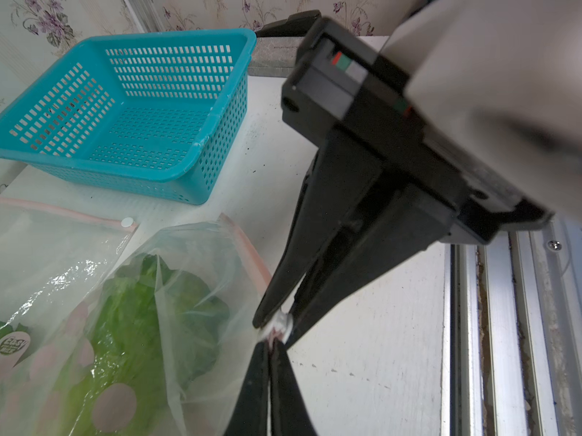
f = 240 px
Distance of point [43, 47] from camera < 20 centimetres?
Answer: No.
Which is further off, point [197, 36] or point [113, 299]?
Answer: Point [197, 36].
Point [186, 205] or point [535, 296]: which one is nearer the camera?
Answer: Point [535, 296].
Compute the depth of point [452, 390] in camera coordinates. [centimeters] Roughly is fine. Say it as you would aloud.
Answer: Twenty-three centimetres.
Guess how far point [312, 209] is from the lens. [centimeters] Roughly is fine. Say it as you would aloud.
Answer: Nine centimetres.
